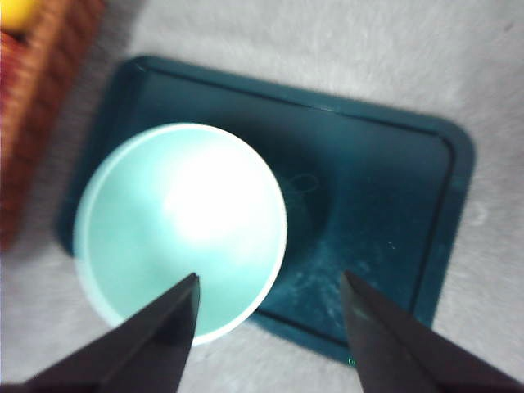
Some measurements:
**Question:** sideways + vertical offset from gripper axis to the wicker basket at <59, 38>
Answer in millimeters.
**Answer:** 147 to the left and 81 up

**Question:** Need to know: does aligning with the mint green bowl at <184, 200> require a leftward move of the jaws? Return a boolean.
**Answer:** True

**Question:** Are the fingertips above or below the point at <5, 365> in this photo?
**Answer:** Above

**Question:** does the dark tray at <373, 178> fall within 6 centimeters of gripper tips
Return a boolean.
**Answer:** False

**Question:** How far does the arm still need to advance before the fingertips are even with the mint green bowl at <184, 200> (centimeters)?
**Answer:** 13.9

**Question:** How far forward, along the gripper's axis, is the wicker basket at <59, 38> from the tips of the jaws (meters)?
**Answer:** 0.177

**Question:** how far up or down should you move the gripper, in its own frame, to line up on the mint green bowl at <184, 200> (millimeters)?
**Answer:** 26 down

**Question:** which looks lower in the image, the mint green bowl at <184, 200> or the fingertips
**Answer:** The fingertips

